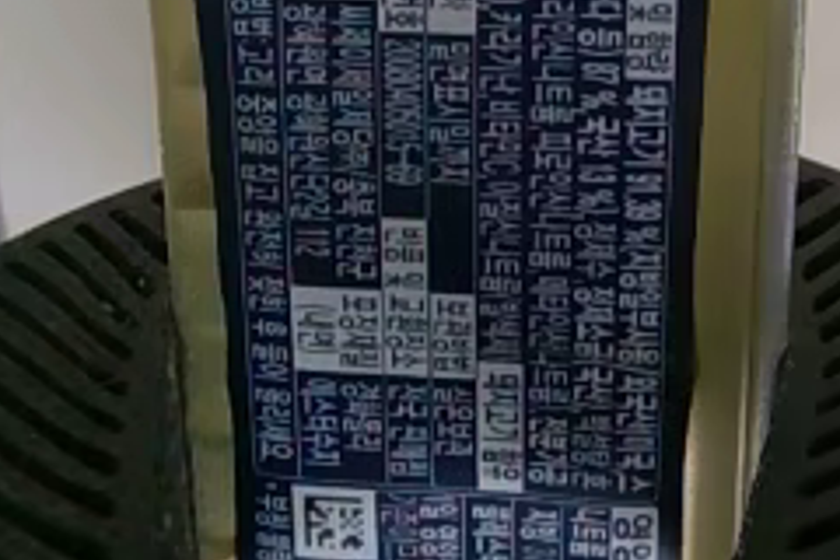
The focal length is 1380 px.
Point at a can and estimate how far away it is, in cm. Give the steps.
Location: (477, 33)
Opposite edges: (173, 283), (785, 283)
Span in pixels = 785 − 173 = 612 px
Physical span ≈ 4.6 cm
Distance from the camera = focal length × physical span ÷ span in pixels = 1380 × 4.6 ÷ 612 = 10.4 cm
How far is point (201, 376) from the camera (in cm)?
10.5
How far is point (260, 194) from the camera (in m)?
0.101
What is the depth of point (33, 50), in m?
0.213
